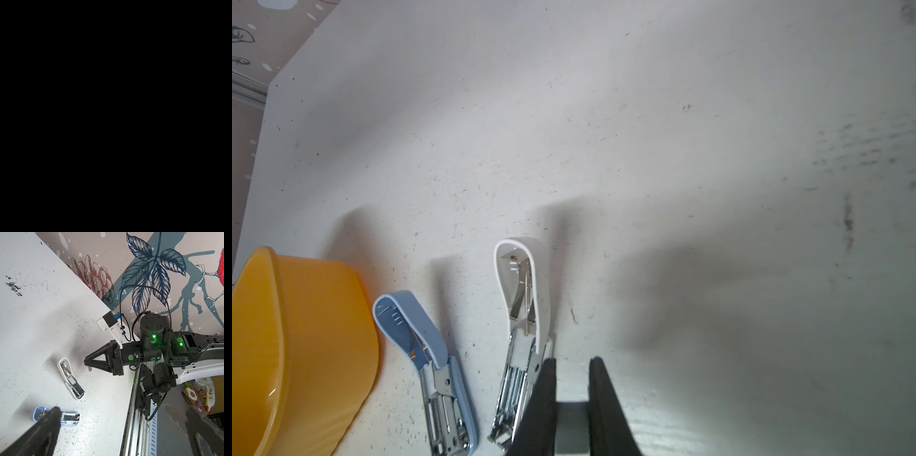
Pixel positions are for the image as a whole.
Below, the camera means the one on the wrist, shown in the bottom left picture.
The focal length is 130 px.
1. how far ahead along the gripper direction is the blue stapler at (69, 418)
13 centimeters.
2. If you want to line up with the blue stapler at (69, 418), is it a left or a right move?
Left.
